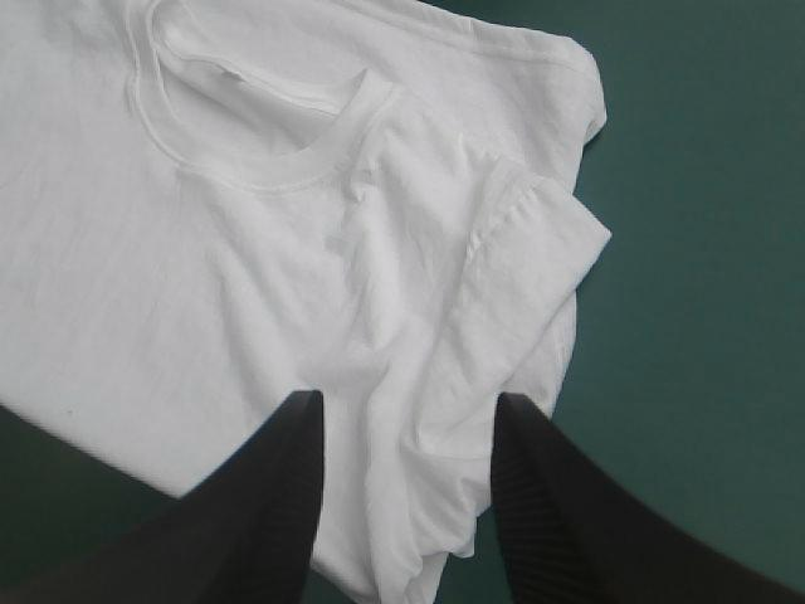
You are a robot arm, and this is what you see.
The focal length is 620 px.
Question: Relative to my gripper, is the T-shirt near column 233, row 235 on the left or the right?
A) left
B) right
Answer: A

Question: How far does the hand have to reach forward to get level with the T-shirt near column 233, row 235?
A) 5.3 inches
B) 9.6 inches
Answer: B

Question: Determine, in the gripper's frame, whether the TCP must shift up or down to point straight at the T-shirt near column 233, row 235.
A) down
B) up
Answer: A

